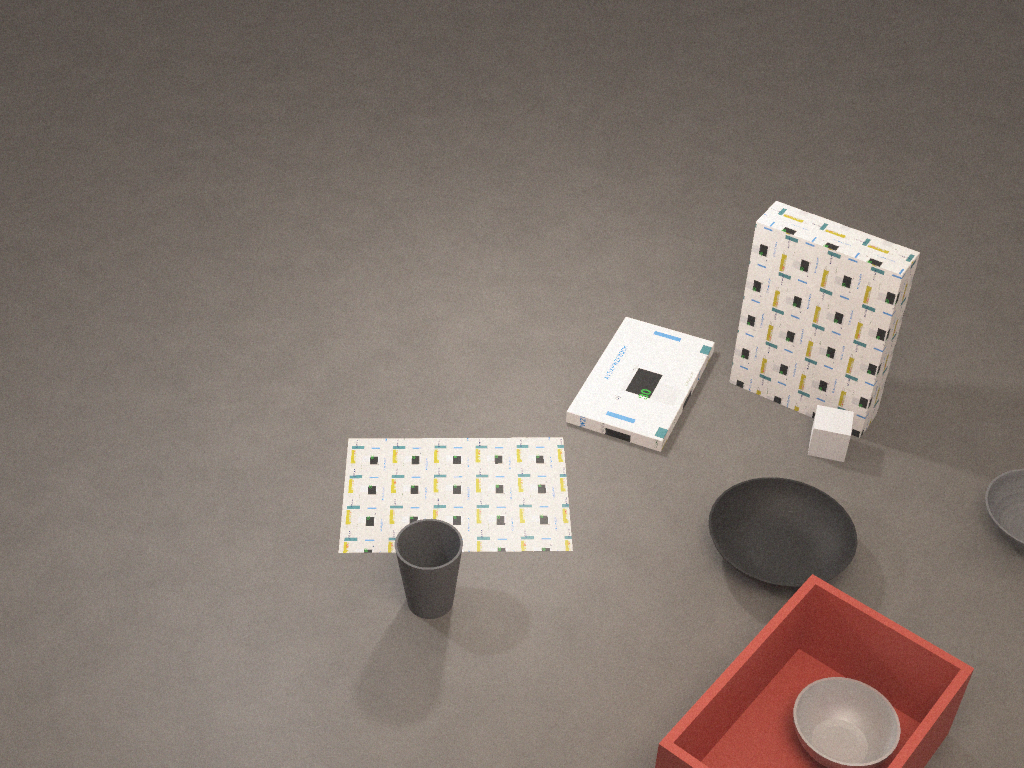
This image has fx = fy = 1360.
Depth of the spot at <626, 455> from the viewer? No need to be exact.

About 6 feet.

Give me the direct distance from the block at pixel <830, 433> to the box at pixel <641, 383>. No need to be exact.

About 1 foot.

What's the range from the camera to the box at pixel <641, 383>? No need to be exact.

About 6 feet.

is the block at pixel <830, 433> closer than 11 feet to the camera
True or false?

True.

